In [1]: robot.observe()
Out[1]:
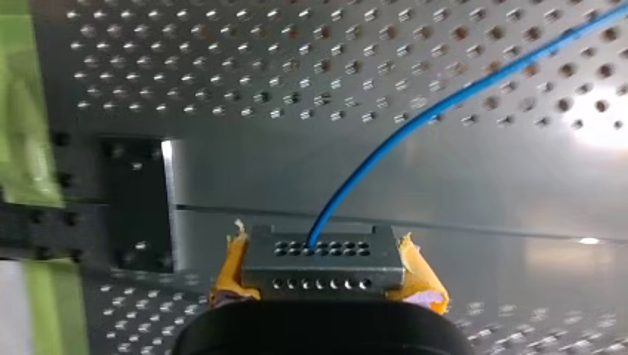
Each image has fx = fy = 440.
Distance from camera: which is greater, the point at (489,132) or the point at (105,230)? point at (105,230)
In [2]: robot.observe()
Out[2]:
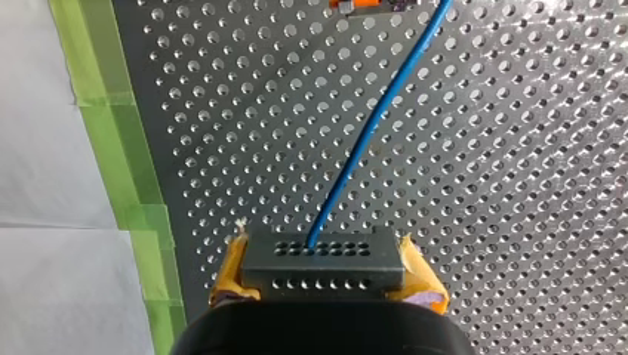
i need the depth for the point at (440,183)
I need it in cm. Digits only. 38.2
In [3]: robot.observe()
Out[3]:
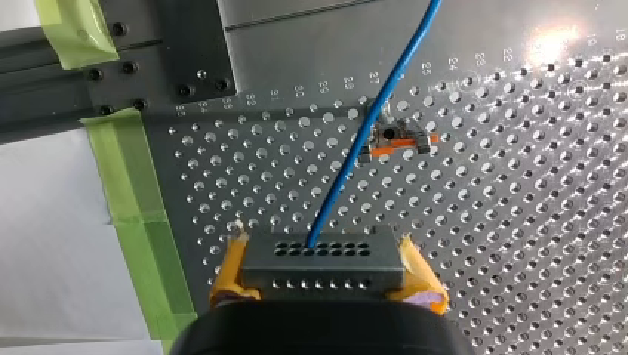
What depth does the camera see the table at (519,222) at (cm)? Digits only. 37.1
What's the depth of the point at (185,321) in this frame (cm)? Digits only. 42.4
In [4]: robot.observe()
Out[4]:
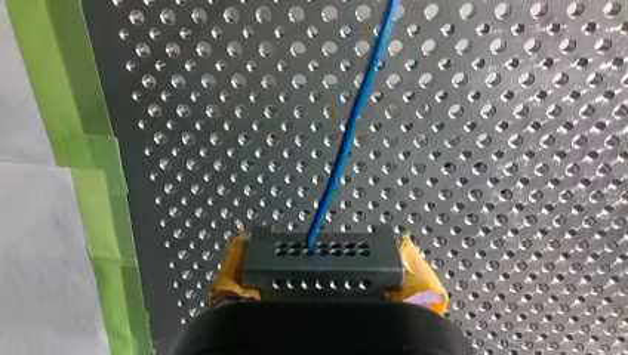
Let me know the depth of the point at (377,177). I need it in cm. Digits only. 31.4
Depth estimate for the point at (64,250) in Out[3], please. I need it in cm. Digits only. 41.4
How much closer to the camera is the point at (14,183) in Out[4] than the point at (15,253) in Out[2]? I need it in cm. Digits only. 10.4
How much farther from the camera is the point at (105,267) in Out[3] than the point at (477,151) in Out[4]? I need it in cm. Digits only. 11.7
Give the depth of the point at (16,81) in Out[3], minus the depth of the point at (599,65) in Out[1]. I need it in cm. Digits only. 12.6
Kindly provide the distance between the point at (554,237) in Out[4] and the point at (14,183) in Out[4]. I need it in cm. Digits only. 40.7
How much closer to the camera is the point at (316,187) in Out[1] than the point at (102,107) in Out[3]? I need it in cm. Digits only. 7.3
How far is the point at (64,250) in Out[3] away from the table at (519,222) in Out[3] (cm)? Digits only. 40.4
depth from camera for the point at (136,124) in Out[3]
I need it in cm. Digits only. 37.4
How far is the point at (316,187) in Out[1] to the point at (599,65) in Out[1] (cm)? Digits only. 17.8
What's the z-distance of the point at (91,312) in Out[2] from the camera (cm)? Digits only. 47.7
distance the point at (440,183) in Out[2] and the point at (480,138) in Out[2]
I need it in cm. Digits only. 5.0
